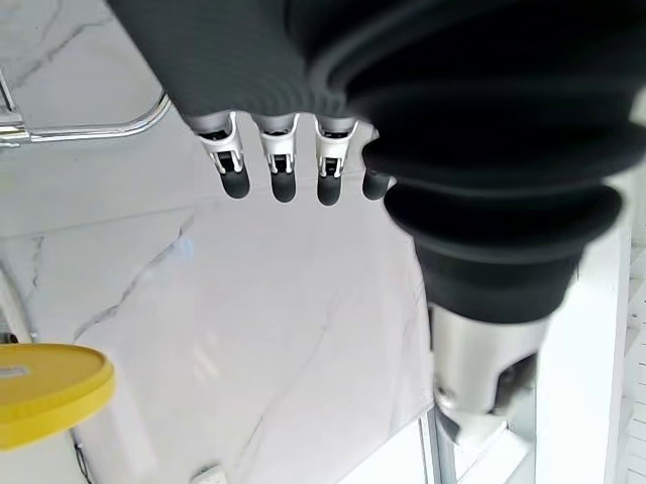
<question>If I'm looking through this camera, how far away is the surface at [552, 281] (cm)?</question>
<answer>6.6</answer>
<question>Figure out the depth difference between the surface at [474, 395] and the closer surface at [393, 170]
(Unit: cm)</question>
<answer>2.2</answer>
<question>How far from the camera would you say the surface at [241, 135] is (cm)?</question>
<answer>65.1</answer>
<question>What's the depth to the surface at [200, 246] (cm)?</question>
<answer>63.9</answer>
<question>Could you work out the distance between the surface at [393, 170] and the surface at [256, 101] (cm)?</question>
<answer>4.3</answer>
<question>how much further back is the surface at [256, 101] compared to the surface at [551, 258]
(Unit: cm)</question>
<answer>2.2</answer>
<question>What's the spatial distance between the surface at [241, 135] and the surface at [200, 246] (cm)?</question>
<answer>24.2</answer>
